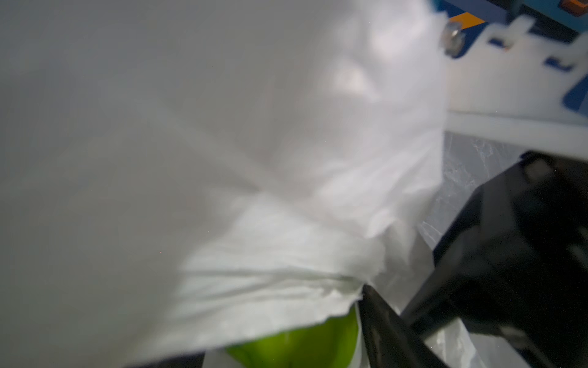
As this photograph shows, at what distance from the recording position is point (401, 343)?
66mm

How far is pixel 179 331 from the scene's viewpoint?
0.274ft

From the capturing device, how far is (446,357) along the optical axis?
0.457 ft

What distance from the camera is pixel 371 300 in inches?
3.36

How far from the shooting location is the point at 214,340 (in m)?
0.082

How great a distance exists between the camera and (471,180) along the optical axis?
0.208 meters

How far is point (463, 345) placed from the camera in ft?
0.475

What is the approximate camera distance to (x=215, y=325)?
85mm
